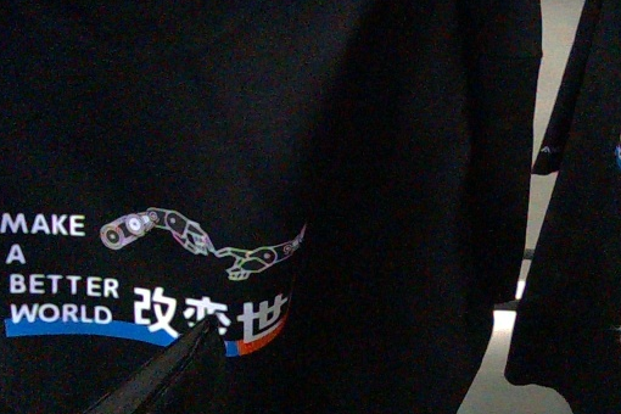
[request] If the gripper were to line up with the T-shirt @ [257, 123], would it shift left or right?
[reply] Left.
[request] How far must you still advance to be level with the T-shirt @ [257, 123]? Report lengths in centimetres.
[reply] Around 14.2 cm.
